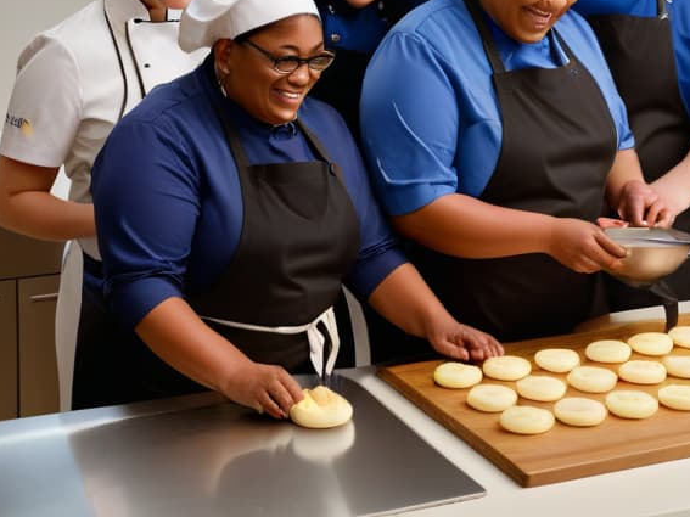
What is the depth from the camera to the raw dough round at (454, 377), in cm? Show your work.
Edges: (432, 373), (482, 380)
Actual span across the line of sight ~ 6.5 cm
Span in pixels = sqrt((482 - 432)**2 + (380 - 373)**2) = 50 px
Focal length ~ 1520 px
Distance from the camera = focal length * actual span / span in pixels = 1520 * 6.5 / 50 = 197.6 cm
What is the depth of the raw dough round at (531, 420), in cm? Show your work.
Edges: (499, 420), (555, 420)
Actual span across the line of sight ~ 6.8 cm
Span in pixels = 555 - 499 = 56 px
Distance from the camera = focal length * actual span / span in pixels = 1520 * 6.8 / 56 = 184.6 cm
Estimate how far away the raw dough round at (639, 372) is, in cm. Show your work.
Edges: (617, 372), (666, 372)
Actual span across the line of sight ~ 6.4 cm
Span in pixels = 666 - 617 = 49 px
Distance from the camera = focal length * actual span / span in pixels = 1520 * 6.4 / 49 = 198.5 cm
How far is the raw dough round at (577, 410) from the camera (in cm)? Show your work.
Edges: (553, 412), (608, 412)
Actual span across the line of sight ~ 6.7 cm
Span in pixels = 608 - 553 = 55 px
Distance from the camera = focal length * actual span / span in pixels = 1520 * 6.7 / 55 = 185.2 cm
